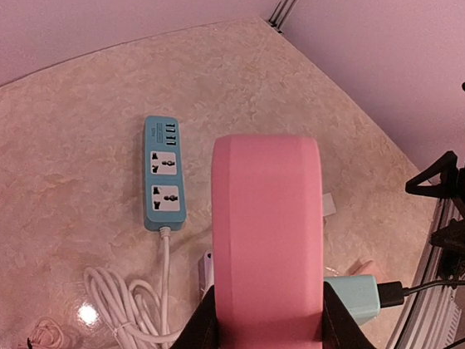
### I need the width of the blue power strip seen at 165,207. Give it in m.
0.048 metres.

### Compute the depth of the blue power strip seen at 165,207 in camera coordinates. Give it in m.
0.329 metres.

